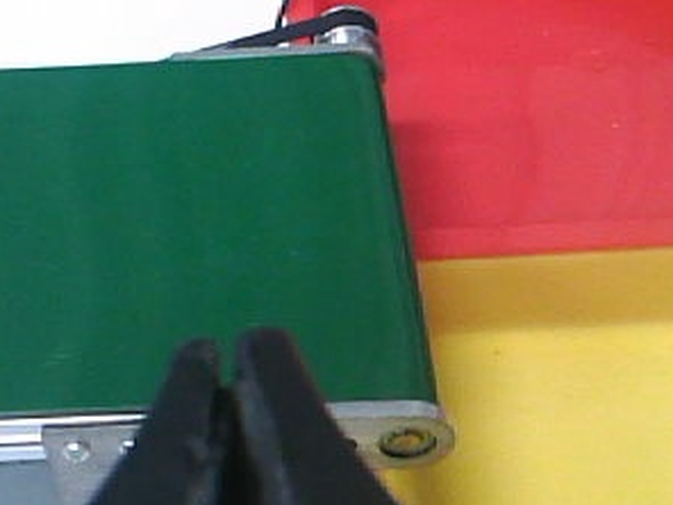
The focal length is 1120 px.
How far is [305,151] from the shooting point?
14.88 inches

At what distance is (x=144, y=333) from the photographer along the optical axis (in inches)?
13.00

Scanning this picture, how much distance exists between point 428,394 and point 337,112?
0.375 ft

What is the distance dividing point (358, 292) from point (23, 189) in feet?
0.382

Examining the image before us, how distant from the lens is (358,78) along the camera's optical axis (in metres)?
0.400

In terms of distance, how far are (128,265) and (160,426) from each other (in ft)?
0.846

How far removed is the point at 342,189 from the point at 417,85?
14.5cm

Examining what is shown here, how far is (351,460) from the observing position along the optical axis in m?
0.090

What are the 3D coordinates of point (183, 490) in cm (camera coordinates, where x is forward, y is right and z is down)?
(8.4, -1.1, 1.7)

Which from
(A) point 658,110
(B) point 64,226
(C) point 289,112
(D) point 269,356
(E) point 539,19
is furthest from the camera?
(E) point 539,19

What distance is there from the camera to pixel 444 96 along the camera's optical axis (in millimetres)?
492

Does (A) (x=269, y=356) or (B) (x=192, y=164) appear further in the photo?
(B) (x=192, y=164)

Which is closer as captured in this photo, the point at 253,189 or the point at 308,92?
the point at 253,189

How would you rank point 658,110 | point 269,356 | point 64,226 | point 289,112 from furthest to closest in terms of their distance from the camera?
point 658,110
point 289,112
point 64,226
point 269,356

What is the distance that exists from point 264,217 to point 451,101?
158mm

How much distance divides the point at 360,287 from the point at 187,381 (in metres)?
0.242

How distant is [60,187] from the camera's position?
1.198 ft

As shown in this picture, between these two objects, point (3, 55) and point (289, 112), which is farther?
point (3, 55)

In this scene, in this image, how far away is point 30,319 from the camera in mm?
331

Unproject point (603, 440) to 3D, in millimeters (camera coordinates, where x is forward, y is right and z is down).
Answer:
(389, 86, 60)

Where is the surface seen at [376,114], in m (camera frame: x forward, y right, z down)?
(0.390, 0.014, -0.048)

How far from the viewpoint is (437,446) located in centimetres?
32.6

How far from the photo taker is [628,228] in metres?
0.407
